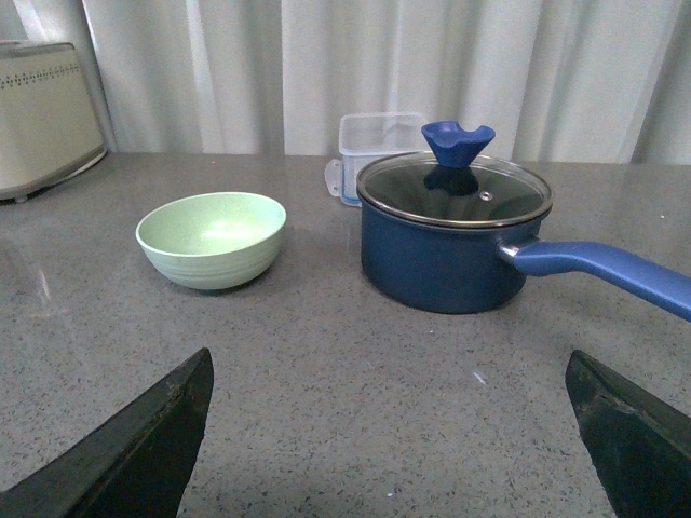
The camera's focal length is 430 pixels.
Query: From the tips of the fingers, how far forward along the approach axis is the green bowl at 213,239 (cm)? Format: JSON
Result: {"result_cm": 32.3}
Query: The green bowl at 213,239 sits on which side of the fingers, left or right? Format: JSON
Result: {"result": "left"}
